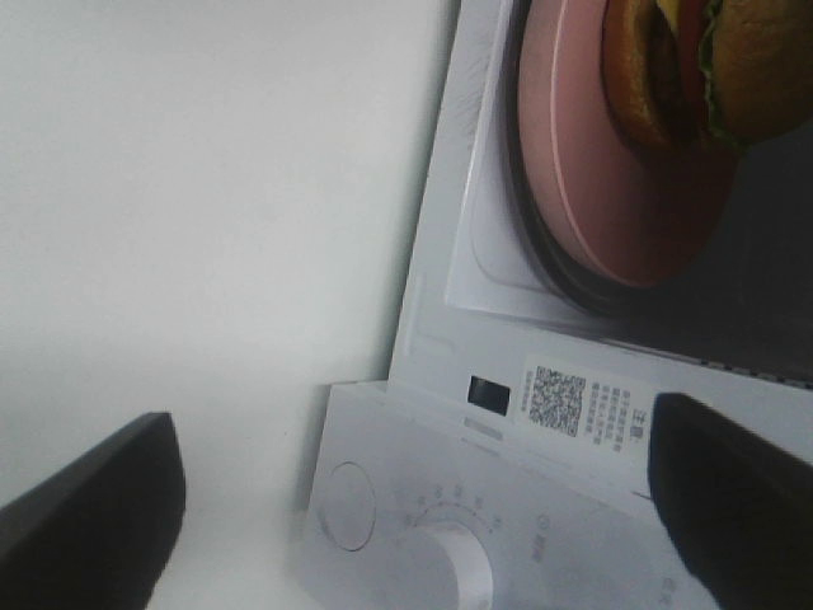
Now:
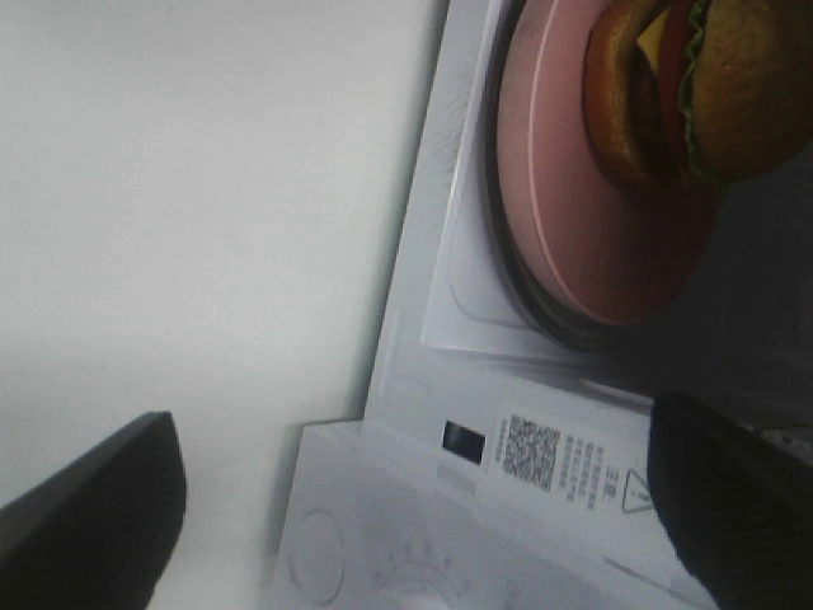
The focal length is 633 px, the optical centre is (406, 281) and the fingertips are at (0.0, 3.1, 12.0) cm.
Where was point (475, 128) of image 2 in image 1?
[495, 92]
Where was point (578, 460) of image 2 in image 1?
[604, 405]
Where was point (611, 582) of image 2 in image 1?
[641, 510]
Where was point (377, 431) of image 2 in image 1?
[403, 388]
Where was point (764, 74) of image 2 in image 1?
[783, 32]
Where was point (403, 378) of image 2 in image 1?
[427, 337]
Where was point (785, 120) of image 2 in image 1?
[805, 78]
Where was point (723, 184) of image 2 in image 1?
[742, 147]
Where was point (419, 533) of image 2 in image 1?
[449, 478]
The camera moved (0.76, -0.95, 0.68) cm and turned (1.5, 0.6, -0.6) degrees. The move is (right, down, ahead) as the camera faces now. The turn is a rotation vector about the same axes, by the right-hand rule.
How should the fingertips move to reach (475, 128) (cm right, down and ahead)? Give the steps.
Same point in image 1: (495, 92)
Lens distortion: small
Without the rotation = (495, 92) rotated by (-1.5, -0.6, 0.6) degrees = (489, 111)
Shift in y = 111 - 128 = -17 px
Pixels from centre = 111 - 281 = -170 px
Depth = (focal length * move down - pixels from centre * move ahead) / shift = (633 * (-0.95) - (-170) * 0.68) / (-17) = (-601.35 - (-115.6)) / (-17) = -485.75 / (-17) = 28.6 cm
Right of the camera = (x - centre x) * depth / focal length = (475 - 406) * 28.6 / 633 = 3.1 cm
Down from the camera = (y - centre y) * depth / focal length = (128 - 281) * 28.6 / 633 = -6.9 cm
From the fingertips = (right, down, depth) - fingertips = (3.1, -6.9, 28.6) - (0.0, 3.1, 12.0) = (3.1, -10.0, 16.6) cm
Is that point where the fingertips would close? no
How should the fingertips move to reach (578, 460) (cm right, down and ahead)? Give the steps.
Same point in image 1: (604, 405)
Lens distortion: small
Without the rotation = (604, 405) rotated by (-1.5, -0.6, 0.6) degrees = (596, 424)
Shift in y = 424 - 460 = -36 px
Pixels from centre = 424 - 281 = 143 px
Depth = (focal length * move down - pixels from centre * move ahead) / shift = (633 * (-0.95) - 143 * 0.68) / (-36) = (-601.35 - 97.24) / (-36) = -698.59 / (-36) = 19.4 cm
Right of the camera = (x - centre x) * depth / focal length = (578 - 406) * 19.4 / 633 = 5.3 cm
Down from the camera = (y - centre y) * depth / focal length = (460 - 281) * 19.4 / 633 = 5.5 cm
From the fingertips = (right, down, depth) - fingertips = (5.3, 5.5, 19.4) - (0.0, 3.1, 12.0) = (5.3, 2.4, 7.4) cm
Is that point where the fingertips would close? no
